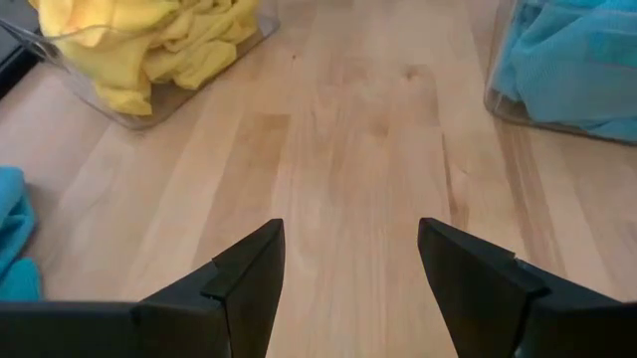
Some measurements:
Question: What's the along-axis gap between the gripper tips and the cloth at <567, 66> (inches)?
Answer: 5.6 in

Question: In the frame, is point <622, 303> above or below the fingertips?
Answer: Below

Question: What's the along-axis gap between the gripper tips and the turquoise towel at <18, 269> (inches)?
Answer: 4.0 in

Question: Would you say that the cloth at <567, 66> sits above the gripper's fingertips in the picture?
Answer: Yes

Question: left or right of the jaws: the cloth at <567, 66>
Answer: Right

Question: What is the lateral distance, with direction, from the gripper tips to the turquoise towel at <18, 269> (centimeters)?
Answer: 23.4 cm to the left

